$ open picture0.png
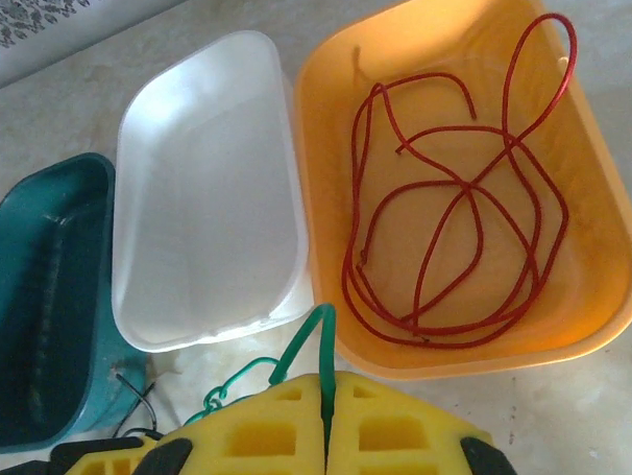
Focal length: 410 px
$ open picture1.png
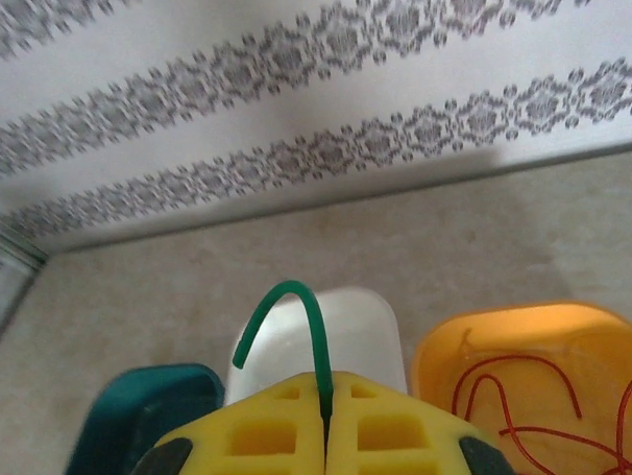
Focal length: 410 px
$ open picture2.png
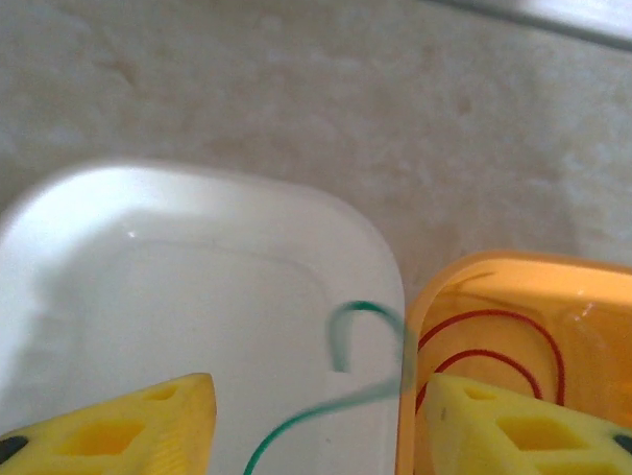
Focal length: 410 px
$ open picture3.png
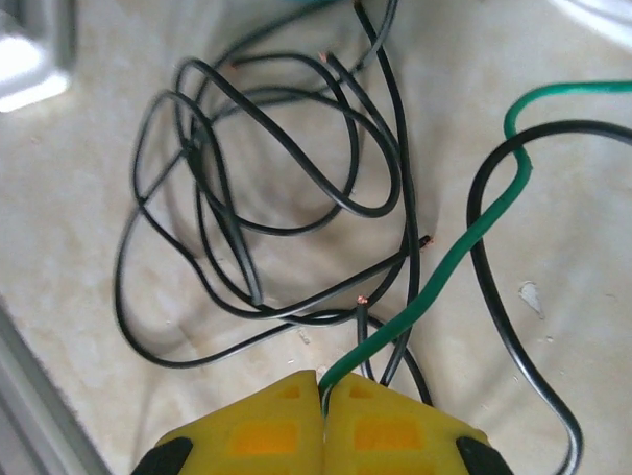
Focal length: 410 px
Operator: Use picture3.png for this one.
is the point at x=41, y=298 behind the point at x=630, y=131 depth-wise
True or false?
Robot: True
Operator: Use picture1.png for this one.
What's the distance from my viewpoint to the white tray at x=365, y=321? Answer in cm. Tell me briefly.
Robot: 37.9 cm.
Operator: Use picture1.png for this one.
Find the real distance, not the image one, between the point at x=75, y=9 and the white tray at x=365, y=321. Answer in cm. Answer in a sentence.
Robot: I get 41.5 cm.
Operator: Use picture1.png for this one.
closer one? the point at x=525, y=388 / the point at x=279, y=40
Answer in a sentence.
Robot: The nearer one is the point at x=525, y=388.
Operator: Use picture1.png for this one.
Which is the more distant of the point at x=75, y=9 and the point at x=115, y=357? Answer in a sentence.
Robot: The point at x=115, y=357 sits farther back.
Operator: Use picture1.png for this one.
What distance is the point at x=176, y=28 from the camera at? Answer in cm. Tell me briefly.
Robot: 40.8 cm.
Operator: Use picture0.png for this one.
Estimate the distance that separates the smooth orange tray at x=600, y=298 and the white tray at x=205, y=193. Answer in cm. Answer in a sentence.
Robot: The distance is about 31.2 cm.
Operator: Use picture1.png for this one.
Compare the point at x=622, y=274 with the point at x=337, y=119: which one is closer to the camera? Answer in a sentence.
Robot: I'd say the point at x=622, y=274.
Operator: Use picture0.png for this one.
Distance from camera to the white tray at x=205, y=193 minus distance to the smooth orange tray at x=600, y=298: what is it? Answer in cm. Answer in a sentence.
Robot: The white tray at x=205, y=193 is farther by 17.1 cm.
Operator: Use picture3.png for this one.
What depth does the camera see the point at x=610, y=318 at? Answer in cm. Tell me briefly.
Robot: Approximately 12.7 cm.
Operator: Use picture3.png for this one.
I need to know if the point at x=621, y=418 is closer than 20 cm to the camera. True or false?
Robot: True
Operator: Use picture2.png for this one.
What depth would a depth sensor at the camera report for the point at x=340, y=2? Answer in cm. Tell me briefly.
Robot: Close to 29.1 cm.
